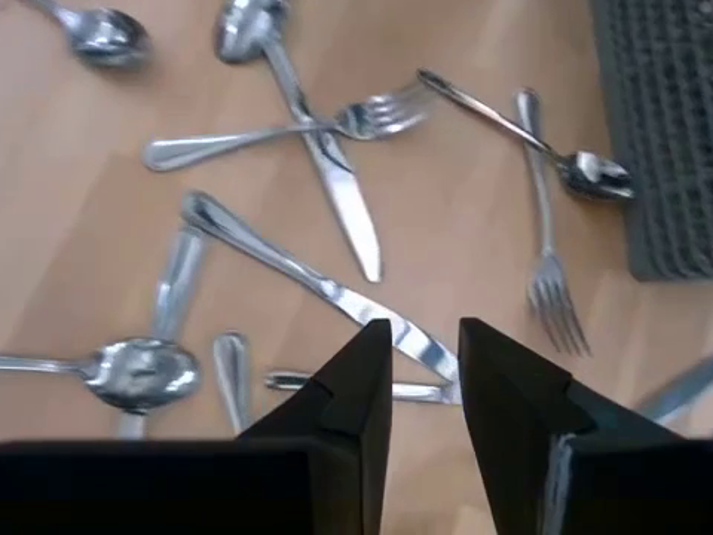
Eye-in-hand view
Prompt: Need depth of the knife at pixel (349, 303) from the camera. Give it in centimetres.
Response: Roughly 30.3 cm.

Prompt: 20 cm: is point (314, 133) farther than that from the camera?
Response: Yes.

Prompt: Find how much deeper point (440, 46) is than point (254, 451) in this image. Give it in centimetres.
Response: Around 30.9 cm deeper.

Prompt: How far back from the lens is point (177, 413)? Give it in centimetres.
Response: I'd say 28.2 cm.

Prompt: depth of point (381, 210)
Give it in centimetres.
Response: It's 31.8 cm away.

Prompt: Find the real distance, not the image one, between the knife at pixel (349, 303) and point (314, 133). Give it in centimetres.
Response: 11.4 cm or so.

Prompt: Estimate the distance from the camera to point (293, 208). Give it in centimetres.
Response: Roughly 31.0 cm.

Prompt: Depth reading at point (608, 303)? Give it in centimetres.
Response: Roughly 33.0 cm from the viewpoint.

